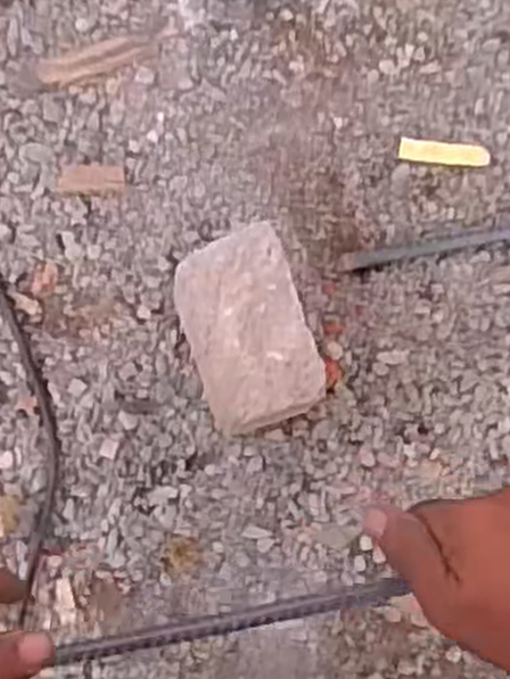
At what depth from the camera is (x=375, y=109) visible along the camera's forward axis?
632 mm

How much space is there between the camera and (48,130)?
2.020ft

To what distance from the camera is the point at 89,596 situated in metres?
0.563

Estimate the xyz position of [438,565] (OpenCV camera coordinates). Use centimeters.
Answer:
(8.4, 10.4, 41.4)

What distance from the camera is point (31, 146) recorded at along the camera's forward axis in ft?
2.011

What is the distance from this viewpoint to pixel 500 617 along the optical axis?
393 millimetres

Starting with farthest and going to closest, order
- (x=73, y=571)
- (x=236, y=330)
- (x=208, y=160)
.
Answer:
1. (x=208, y=160)
2. (x=73, y=571)
3. (x=236, y=330)

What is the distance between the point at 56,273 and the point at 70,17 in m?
0.177

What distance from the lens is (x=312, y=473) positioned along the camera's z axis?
0.574m

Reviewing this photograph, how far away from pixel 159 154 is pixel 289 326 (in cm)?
18.0

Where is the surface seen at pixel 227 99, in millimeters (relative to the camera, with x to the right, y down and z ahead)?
(-19, -163, 629)

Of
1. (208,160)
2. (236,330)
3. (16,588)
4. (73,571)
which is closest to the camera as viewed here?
(16,588)

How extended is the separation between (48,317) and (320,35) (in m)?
0.268

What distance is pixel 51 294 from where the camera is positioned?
0.601 m

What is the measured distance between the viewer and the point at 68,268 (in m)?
0.604

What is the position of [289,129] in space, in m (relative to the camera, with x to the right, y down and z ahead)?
(0.023, -0.142, 0.629)

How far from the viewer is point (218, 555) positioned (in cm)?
57.0

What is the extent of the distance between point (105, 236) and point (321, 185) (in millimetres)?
149

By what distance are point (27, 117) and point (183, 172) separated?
11.1cm

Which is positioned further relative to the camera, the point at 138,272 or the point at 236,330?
the point at 138,272

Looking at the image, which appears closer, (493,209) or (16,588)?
(16,588)

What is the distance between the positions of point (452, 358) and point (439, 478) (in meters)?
0.077

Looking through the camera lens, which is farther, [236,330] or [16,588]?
[236,330]
